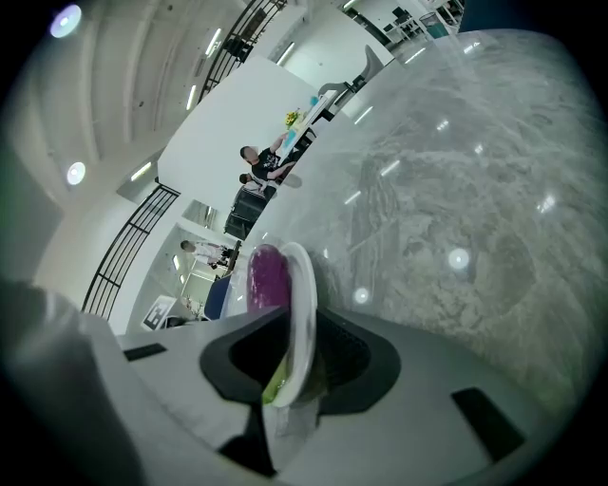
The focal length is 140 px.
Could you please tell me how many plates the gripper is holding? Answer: One plate
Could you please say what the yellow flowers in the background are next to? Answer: The yellow flowers are next to a white table.
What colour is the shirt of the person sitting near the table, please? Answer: Black
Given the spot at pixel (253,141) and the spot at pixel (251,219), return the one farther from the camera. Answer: spot at pixel (251,219)
